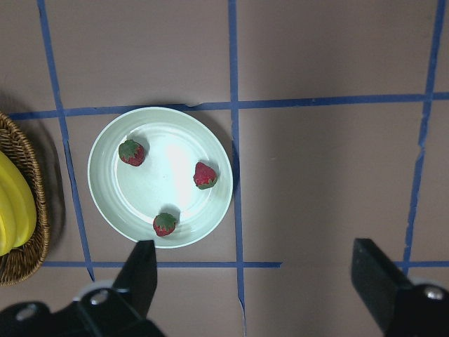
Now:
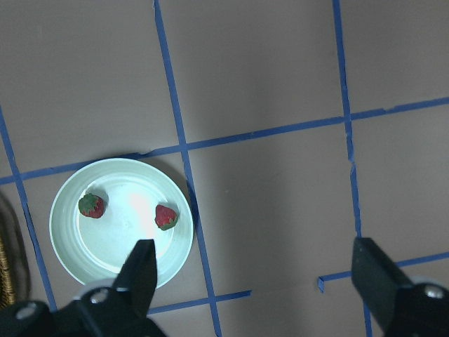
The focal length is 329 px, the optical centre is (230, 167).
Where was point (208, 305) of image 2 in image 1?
[235, 268]
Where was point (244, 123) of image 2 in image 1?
[306, 87]
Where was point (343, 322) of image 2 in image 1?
hidden
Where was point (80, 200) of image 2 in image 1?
[120, 145]
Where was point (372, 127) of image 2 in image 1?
out of view
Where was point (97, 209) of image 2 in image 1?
[137, 157]
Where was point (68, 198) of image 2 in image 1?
[109, 141]
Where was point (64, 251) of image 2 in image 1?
[100, 194]
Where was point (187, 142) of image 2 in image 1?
[239, 99]
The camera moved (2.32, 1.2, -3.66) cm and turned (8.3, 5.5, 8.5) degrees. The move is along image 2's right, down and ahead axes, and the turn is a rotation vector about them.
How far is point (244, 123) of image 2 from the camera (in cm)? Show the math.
Match in image 1: (306, 87)
Lens distortion: small
Corrected for the turn = (306, 87) rotated by (-8.3, -5.5, -8.5) degrees = (263, 129)
Shift in x = 263 - 244 = 19 px
Pixels from centre = 263 - 230 = 33 px
Depth = (focal length * move right - pixels from centre * move ahead) / shift = (329 * 2.32 - 33 * (-3.66)) / 19 = (763.28 - (-120.78)) / 19 = 884.06 / 19 = 46.5 cm
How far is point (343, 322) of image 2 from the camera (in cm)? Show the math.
Match in image 1: hidden, so can't triangulate
Depth: about 52.3 cm
